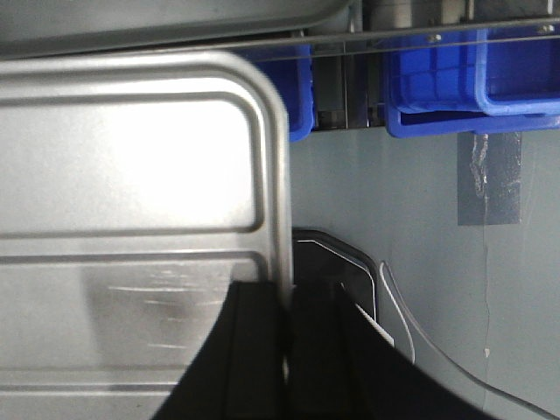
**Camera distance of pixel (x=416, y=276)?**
39.5 inches

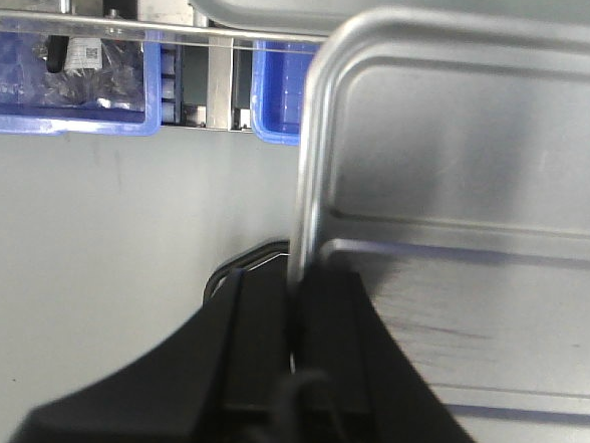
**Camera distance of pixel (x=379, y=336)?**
3.6 inches

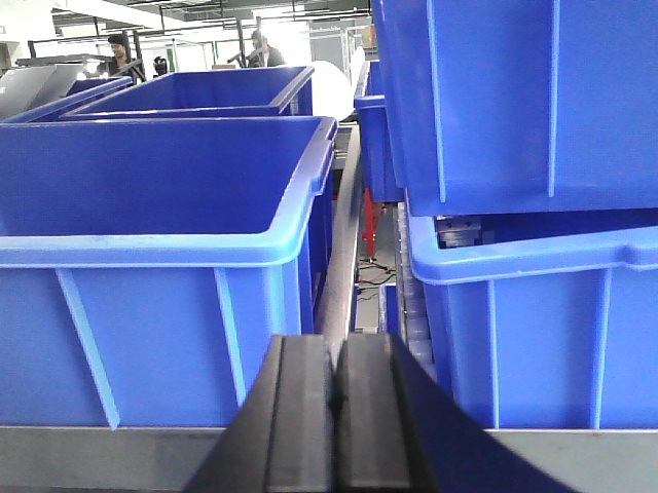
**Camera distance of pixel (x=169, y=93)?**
40.0 inches

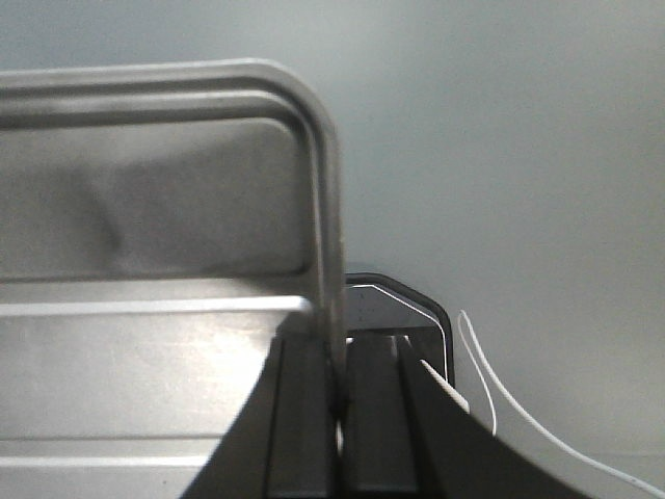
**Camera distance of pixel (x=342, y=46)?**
40.2 inches

